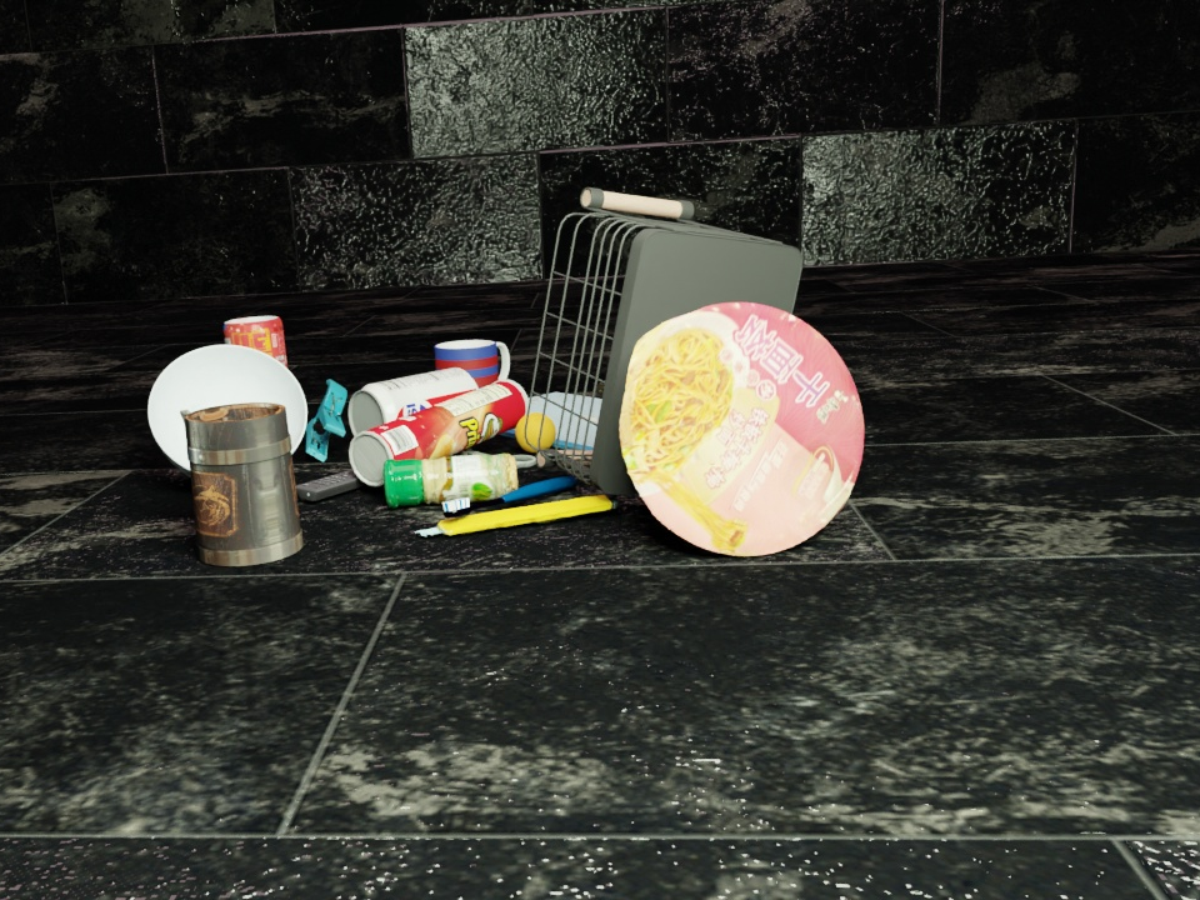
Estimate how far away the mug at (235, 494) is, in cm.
87.5
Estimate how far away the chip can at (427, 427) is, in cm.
107.4
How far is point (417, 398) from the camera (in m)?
1.171
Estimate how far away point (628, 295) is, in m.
0.882
